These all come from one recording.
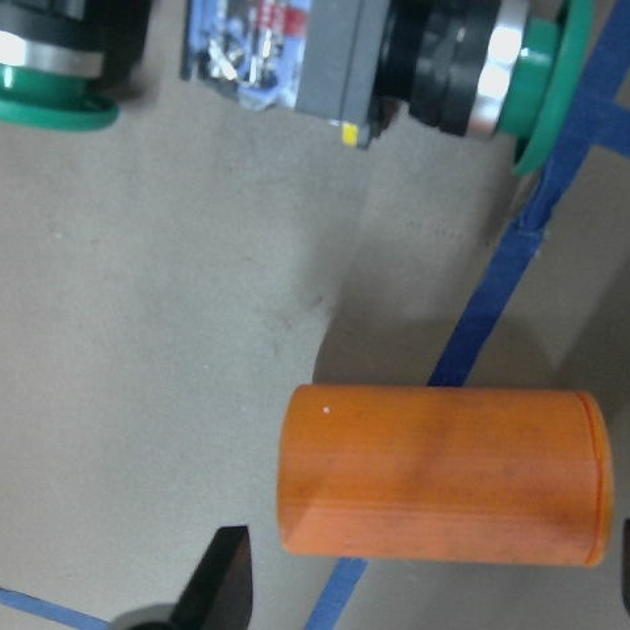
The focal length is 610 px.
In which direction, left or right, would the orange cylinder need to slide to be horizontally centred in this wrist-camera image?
left

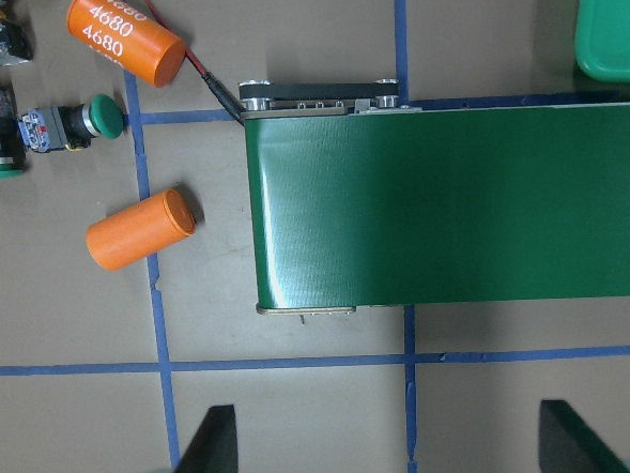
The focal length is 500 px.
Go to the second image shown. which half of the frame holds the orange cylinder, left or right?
left

